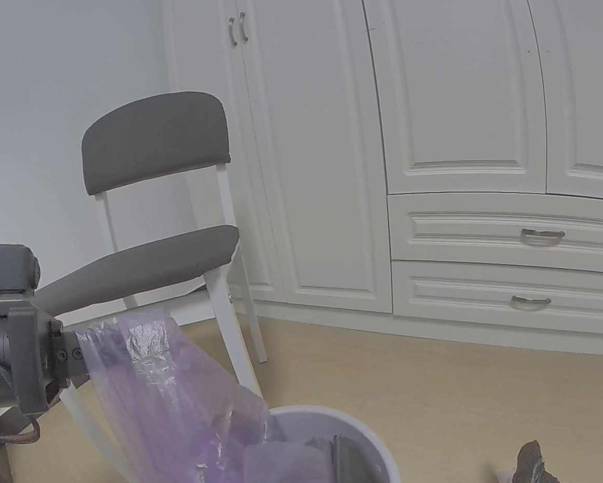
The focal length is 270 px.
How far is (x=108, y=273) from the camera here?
0.37m

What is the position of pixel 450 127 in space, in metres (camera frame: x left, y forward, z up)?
(-0.348, 0.587, 0.292)

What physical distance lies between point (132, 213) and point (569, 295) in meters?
1.45

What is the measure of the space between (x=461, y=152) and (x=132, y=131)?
80.4cm

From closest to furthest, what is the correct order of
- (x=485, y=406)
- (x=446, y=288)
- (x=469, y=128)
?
(x=485, y=406) < (x=469, y=128) < (x=446, y=288)

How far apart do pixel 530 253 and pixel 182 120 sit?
36.16 inches

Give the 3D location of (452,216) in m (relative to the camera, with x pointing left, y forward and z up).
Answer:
(-0.378, 0.623, 0.077)

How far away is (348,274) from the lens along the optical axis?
0.83m

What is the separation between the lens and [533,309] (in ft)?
1.80

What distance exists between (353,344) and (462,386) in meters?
0.37

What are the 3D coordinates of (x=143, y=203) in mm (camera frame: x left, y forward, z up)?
(618, 997, 171)

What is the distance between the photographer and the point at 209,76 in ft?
2.97

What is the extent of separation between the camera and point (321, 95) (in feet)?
2.40

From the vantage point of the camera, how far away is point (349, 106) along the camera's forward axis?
2.300ft

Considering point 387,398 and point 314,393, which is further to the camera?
point 314,393

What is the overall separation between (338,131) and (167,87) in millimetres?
797

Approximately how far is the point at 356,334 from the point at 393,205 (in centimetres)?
44.7

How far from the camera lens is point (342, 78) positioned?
2.260 feet

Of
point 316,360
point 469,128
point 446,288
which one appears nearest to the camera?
point 469,128

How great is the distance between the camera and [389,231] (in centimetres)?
72.6

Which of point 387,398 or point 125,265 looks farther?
point 387,398

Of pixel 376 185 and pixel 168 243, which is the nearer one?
pixel 168 243

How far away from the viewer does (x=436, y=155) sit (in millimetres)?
619
